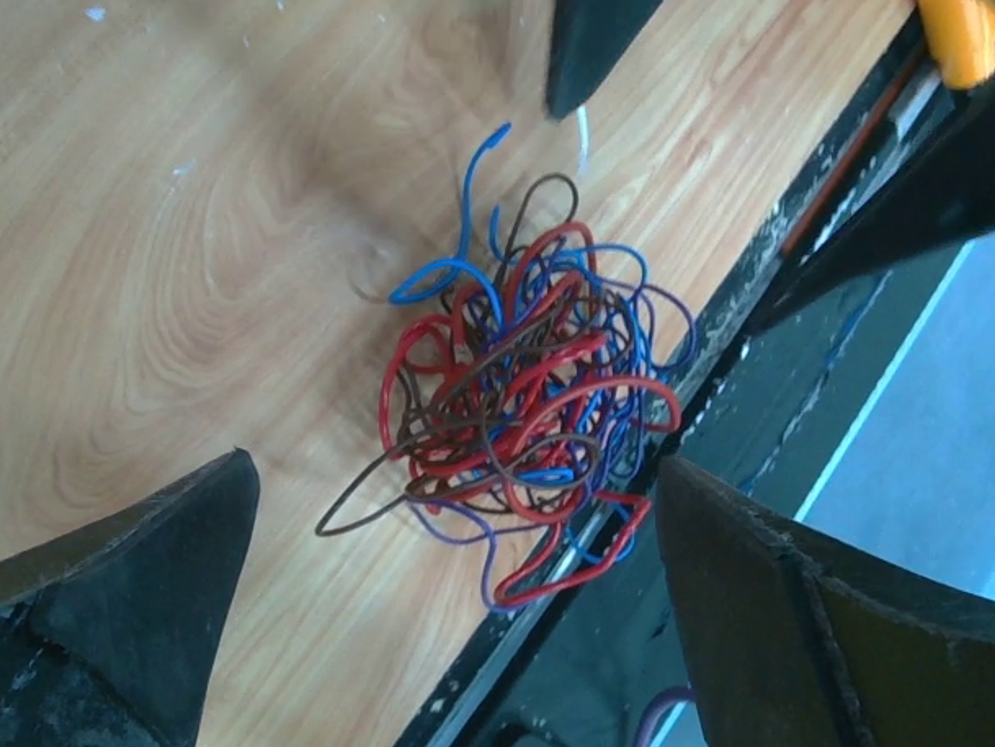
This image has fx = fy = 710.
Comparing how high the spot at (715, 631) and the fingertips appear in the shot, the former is lower.
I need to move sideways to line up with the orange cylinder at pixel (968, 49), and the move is 26.2 cm to the right.
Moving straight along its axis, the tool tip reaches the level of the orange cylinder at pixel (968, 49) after 28.0 cm.
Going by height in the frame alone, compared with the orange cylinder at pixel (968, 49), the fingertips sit lower.
